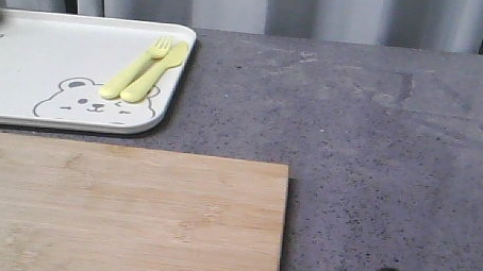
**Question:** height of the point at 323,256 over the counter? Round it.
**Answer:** Approximately 0 centimeters.

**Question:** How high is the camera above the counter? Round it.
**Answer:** Approximately 26 centimeters.

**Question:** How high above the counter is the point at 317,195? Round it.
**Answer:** Approximately 0 centimeters.

